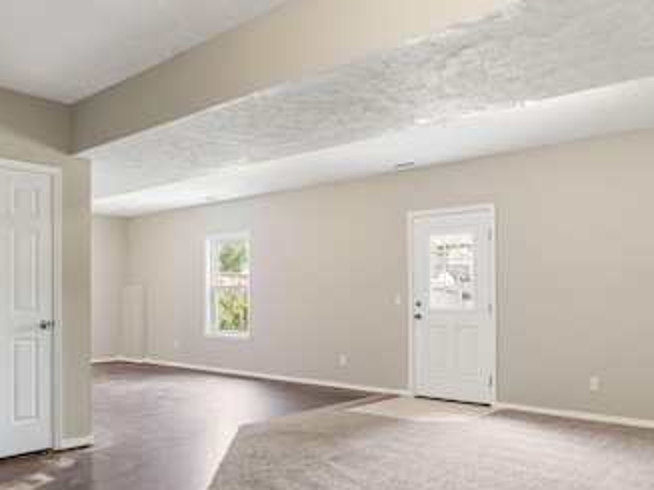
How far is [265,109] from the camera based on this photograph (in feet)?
11.4

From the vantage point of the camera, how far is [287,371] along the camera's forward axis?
7.73 meters

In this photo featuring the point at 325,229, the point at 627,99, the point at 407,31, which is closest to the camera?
the point at 407,31

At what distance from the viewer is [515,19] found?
8.44ft

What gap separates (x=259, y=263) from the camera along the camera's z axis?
8.10m

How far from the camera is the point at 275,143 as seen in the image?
14.0 ft

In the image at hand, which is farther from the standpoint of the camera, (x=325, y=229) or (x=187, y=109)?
(x=325, y=229)

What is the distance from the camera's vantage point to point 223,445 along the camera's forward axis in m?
4.35

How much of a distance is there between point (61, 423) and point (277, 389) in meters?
3.23

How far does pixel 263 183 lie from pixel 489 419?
3.73m

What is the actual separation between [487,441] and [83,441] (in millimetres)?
3072

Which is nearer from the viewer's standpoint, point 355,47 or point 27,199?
point 355,47

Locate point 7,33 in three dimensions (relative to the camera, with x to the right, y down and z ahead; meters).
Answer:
(-1.75, -1.15, 3.19)

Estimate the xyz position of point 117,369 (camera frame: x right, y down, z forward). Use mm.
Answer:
(-3147, 1852, 8453)

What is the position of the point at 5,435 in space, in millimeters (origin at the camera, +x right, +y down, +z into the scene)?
(-2237, 1315, 3816)

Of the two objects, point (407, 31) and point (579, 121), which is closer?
point (407, 31)

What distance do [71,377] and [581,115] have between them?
4.34 metres

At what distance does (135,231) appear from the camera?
9.65 meters

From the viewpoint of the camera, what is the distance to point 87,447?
4187 mm

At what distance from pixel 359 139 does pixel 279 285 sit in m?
3.88

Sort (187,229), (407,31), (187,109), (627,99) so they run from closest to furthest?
(407,31), (187,109), (627,99), (187,229)

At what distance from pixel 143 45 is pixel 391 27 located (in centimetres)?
151

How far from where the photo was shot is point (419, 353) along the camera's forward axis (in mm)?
6539
